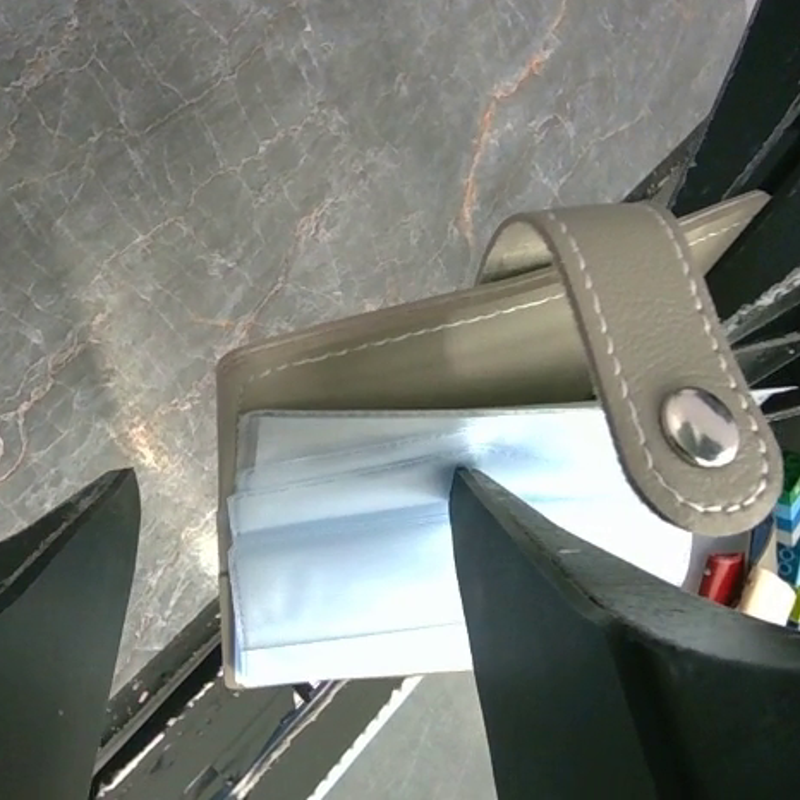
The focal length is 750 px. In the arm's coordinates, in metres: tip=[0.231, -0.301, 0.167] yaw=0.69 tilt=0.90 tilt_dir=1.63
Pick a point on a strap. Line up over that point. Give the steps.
Strap: pixel (689, 426)
Going straight down, the gripper lands at: (36, 373)
Offset right in the image ≈ -0.003 m
Offset up in the image ≈ 0.027 m, ignoring height (the point only appears below the landing spot because of the viewpoint)
Image right, in the arm's axes = (cos(yaw), sin(yaw)) = (cos(0.69), sin(0.69)) = (0.771, 0.637)
Image up, in the arm's axes = (-sin(yaw), cos(yaw)) = (-0.637, 0.771)
Move = offset right × image right + offset up × image up = -0.003 × (0.771, 0.637) + 0.027 × (-0.637, 0.771) = (-0.020, 0.019) m
Goal = tip + move = (0.231, -0.301) + (-0.020, 0.019) = (0.211, -0.282) m
Distance to move = √((-0.020)² + 0.019²) = 0.028 m
Lined up before the move (within 0.02 m)? 0.028 ≥ 0.02, so no
